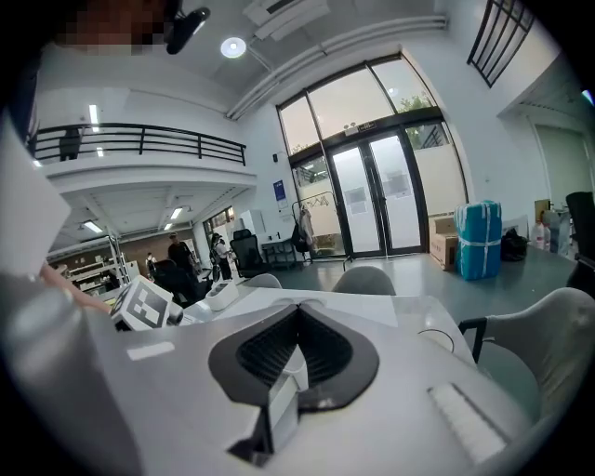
Query: What's the z-distance of the point at (212, 222) from the camera (metres)?
Result: 5.12 metres
Query: Report the depth value at the point at (407, 276). Answer in metres.
Result: 1.64 metres
Query: How much depth separates the point at (414, 242) from the point at (300, 155) (metres)?
Result: 0.73 metres
Query: What's the depth of the point at (347, 248) in this frame (metres)?
Result: 2.82 metres
Query: How far does the point at (224, 127) lie from the point of view of this shot (metres)?
Result: 2.92 metres
Query: How much distance lies between the point at (224, 127) and the point at (407, 276), point to point (metres)?
Result: 5.08 metres
Query: Report the depth value at the point at (288, 244). Answer in metres.
Result: 3.19 metres
